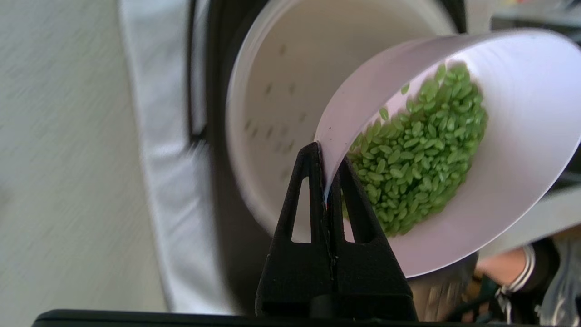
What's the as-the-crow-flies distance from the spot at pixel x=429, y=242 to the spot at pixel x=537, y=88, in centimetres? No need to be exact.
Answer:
10 cm.
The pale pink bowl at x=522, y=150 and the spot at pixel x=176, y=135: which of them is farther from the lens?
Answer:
The spot at pixel x=176, y=135.
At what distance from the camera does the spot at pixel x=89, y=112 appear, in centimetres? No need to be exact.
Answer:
32 cm.
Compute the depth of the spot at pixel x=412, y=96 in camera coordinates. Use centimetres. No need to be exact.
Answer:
16 cm.
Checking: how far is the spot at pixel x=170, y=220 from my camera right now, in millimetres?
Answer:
365 mm.
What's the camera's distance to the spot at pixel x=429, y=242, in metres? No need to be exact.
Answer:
0.17 m.
